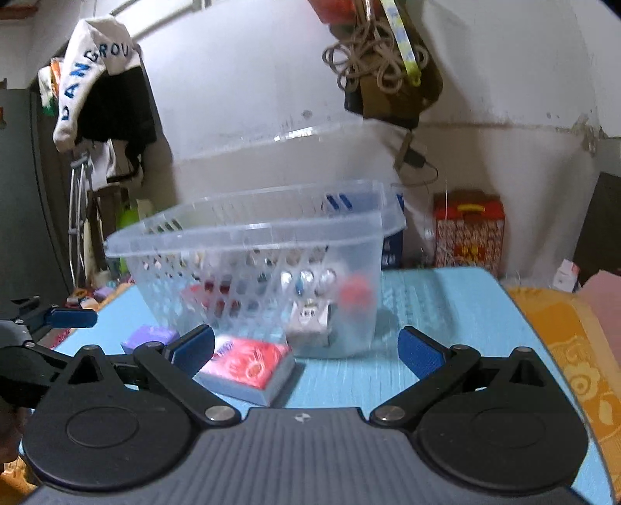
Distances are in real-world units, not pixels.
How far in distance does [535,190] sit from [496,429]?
1.133m

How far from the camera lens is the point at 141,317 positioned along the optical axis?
35.1cm

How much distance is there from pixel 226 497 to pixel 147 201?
135.5cm

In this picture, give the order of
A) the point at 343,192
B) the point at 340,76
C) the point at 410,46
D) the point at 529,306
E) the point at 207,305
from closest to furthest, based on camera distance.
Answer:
1. the point at 207,305
2. the point at 343,192
3. the point at 410,46
4. the point at 529,306
5. the point at 340,76

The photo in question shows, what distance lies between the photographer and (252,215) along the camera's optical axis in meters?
0.382

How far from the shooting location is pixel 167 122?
1.062 metres

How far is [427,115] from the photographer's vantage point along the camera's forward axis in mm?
826

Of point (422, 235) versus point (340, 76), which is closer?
point (340, 76)

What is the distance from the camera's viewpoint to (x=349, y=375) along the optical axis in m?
0.223

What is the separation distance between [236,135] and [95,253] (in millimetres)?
1079

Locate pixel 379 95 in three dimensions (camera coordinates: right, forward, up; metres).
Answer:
(0.188, 0.652, 0.429)

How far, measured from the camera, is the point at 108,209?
4.131ft

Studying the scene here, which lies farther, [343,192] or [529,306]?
[529,306]

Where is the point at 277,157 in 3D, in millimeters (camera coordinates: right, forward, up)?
(-111, 1015, 374)

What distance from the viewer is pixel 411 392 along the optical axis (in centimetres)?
6.4

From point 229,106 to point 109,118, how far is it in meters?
0.488

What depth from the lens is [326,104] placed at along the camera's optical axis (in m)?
0.902
